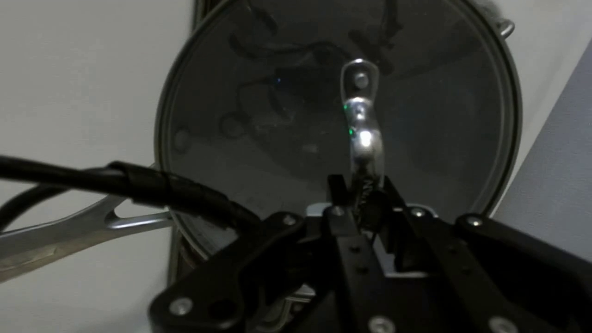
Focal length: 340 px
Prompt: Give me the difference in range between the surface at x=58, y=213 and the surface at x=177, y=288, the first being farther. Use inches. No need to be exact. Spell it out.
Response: Eight inches.

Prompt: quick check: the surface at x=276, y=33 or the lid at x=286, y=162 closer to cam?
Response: The surface at x=276, y=33.

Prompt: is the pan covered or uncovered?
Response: covered

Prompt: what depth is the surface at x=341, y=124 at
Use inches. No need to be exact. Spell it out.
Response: Eight inches.

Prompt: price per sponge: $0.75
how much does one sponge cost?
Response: $0.75

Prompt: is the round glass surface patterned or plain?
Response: plain, with some reflections

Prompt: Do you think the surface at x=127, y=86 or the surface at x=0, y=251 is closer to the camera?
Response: The surface at x=0, y=251.

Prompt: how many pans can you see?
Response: one

